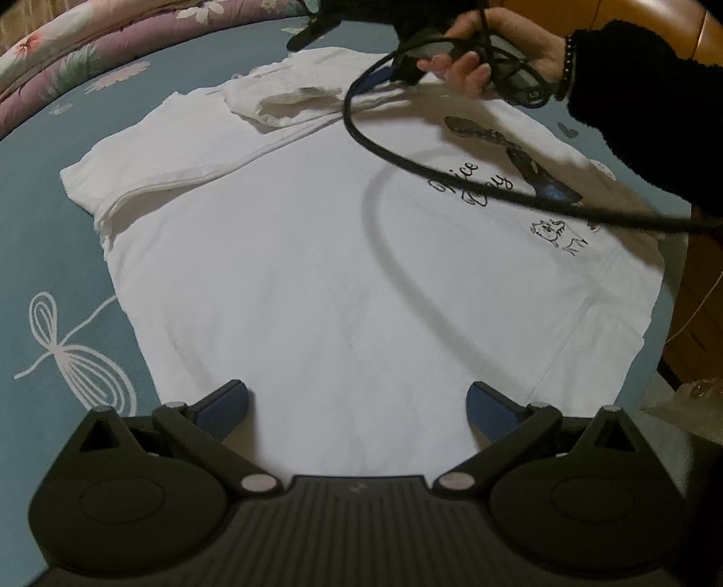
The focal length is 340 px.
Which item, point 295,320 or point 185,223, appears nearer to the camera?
point 295,320

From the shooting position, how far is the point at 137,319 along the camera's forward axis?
0.553 ft

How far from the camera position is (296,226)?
0.214m

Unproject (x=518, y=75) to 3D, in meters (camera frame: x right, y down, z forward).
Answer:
(0.124, -0.178, 0.193)

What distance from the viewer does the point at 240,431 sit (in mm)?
145

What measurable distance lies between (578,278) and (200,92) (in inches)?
18.18

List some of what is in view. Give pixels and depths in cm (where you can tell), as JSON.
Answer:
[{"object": "sleeve", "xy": [289, 102], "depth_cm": 31.2}, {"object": "wooden headboard", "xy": [609, 14]}, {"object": "white T-shirt", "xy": [316, 252], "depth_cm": 20.4}, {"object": "blue bed sheet", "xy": [49, 252]}]

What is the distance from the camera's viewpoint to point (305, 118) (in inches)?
11.52

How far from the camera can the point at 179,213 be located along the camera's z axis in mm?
216

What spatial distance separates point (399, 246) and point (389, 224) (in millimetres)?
20

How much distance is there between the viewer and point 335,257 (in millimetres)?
203

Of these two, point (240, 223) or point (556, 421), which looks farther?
point (240, 223)

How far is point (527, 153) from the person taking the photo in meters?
0.298

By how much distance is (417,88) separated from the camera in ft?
1.165

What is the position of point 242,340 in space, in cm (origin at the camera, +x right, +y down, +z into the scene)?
(-6.1, 1.8, 16.9)

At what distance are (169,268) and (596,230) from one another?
344 mm

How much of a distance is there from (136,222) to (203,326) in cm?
11.6

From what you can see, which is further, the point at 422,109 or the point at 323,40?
the point at 323,40
